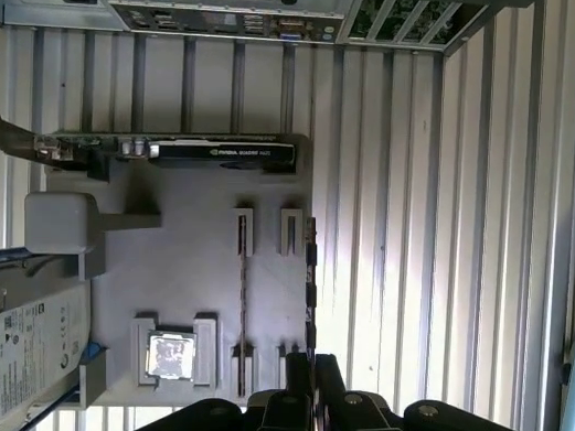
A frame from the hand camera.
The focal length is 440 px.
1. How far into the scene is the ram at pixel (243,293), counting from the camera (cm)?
about 33.7 centimeters
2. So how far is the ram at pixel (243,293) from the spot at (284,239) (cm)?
about 5.3 centimeters
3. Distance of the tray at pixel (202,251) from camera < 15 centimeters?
no
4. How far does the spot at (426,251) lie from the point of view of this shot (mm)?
about 352 millimeters
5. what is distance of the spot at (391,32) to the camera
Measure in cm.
about 31.3 centimeters
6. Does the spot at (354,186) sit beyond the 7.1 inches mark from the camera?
yes
